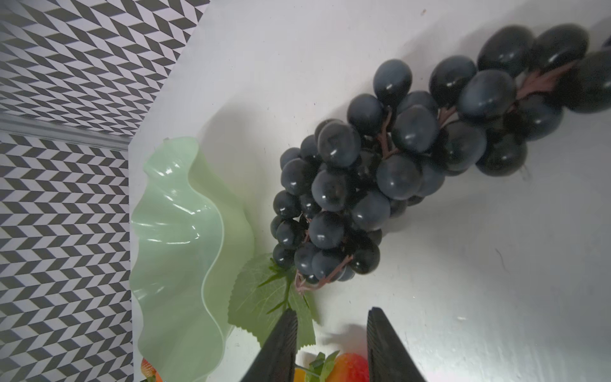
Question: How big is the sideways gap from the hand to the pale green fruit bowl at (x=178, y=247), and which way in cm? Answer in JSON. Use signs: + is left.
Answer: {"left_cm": 17.7}

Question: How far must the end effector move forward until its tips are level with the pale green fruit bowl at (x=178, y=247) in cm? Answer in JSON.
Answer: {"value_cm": 15.6}

